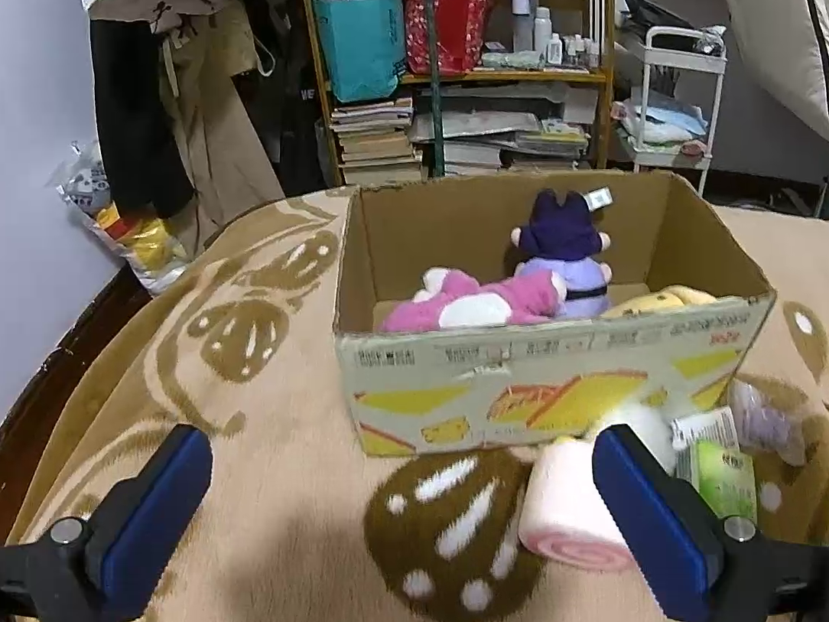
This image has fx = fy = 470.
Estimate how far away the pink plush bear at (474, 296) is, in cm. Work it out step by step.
Physical size ≈ 9.9 cm
Endpoints: (410, 301), (565, 290)
Apparent size = sqrt((565 - 410)^2 + (301 - 290)^2) = 155 px
Distance from the camera = focal length * physical size / apparent size = 470 * 9.9 / 155 = 30.0 cm
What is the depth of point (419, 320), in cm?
29.2
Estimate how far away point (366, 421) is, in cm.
25.5
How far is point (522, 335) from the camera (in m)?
0.209
